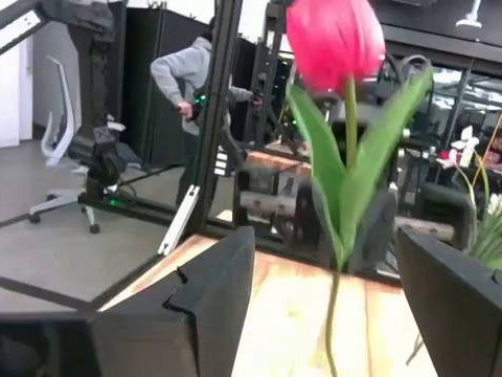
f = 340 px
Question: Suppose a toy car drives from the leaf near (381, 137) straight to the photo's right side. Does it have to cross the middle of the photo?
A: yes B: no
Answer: B

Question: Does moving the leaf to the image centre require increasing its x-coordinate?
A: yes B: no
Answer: B

